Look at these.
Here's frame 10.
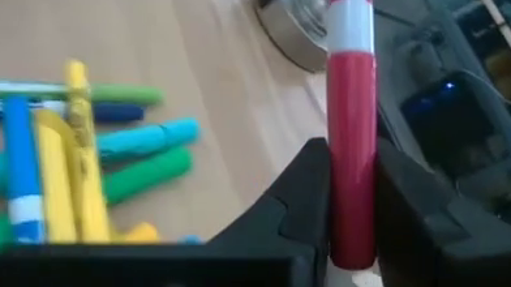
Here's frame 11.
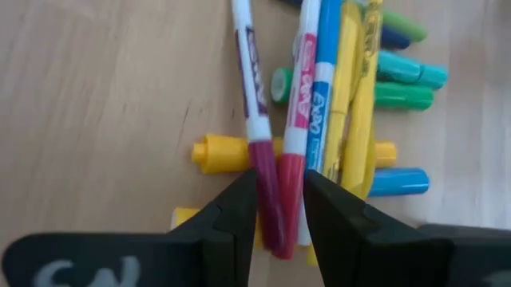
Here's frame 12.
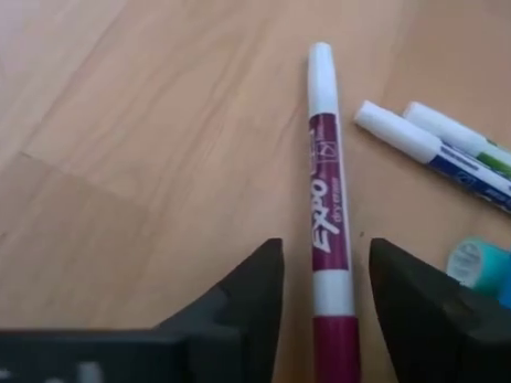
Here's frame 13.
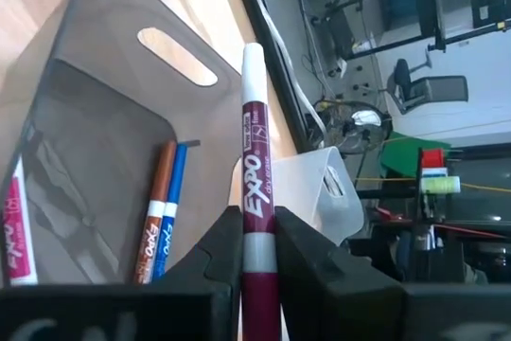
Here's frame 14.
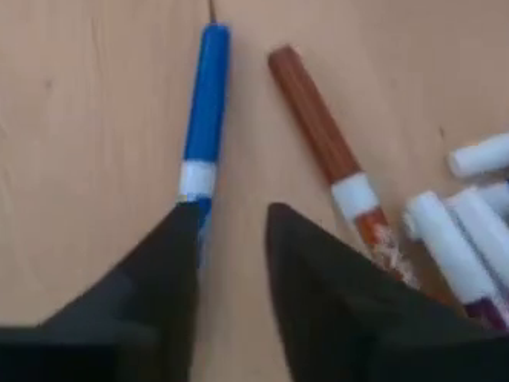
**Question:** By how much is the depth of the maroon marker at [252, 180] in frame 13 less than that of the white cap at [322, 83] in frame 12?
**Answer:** 20 mm

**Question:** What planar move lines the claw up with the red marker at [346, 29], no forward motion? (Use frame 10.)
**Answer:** 2 mm to the left, 35 mm up

